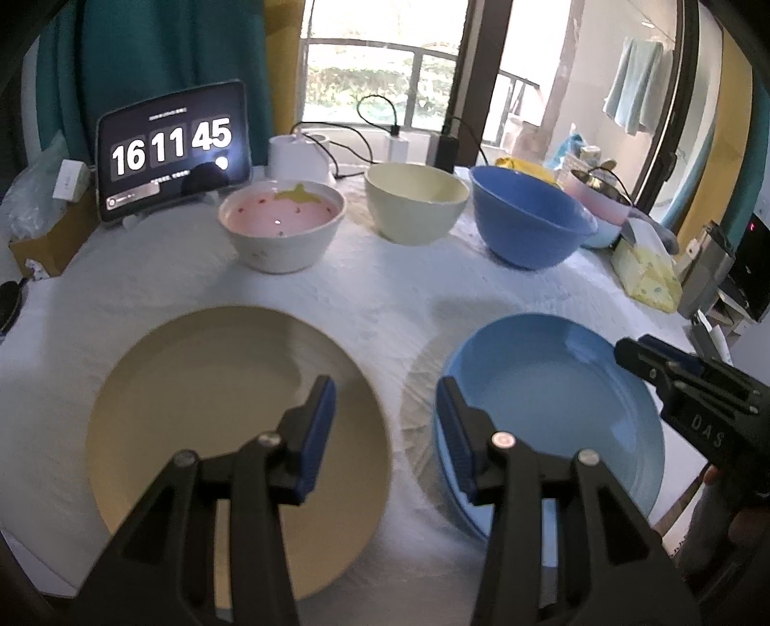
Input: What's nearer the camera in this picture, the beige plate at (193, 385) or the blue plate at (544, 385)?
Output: The beige plate.
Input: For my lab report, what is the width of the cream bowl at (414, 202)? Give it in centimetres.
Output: My estimate is 10.3 centimetres.
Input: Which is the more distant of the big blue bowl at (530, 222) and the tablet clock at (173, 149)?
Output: The farther one is the tablet clock.
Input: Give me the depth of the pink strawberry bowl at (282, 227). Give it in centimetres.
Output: Its depth is about 29.9 centimetres.
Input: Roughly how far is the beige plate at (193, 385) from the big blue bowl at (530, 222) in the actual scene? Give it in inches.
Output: Roughly 12.2 inches.
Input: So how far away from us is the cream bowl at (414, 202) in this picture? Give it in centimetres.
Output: It's about 26.5 centimetres away.
